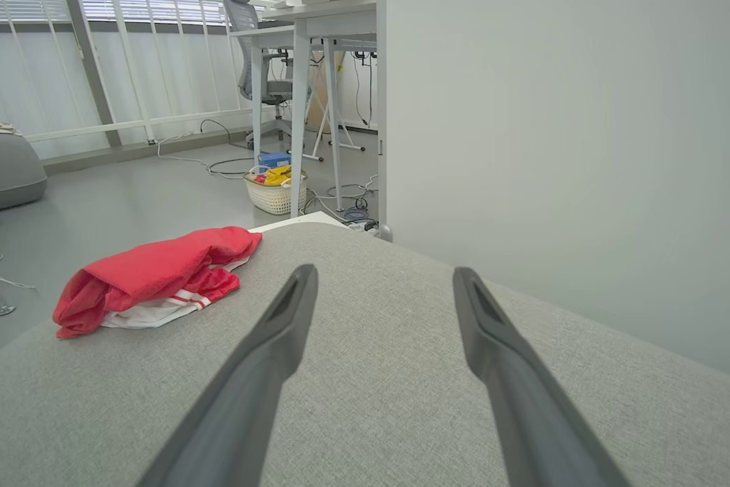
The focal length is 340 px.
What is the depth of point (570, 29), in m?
0.459
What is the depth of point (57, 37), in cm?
211.6
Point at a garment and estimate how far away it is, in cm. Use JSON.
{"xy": [159, 281], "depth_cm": 34.8}
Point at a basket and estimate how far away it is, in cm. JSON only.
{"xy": [270, 197], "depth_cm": 154.5}
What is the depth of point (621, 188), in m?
0.486
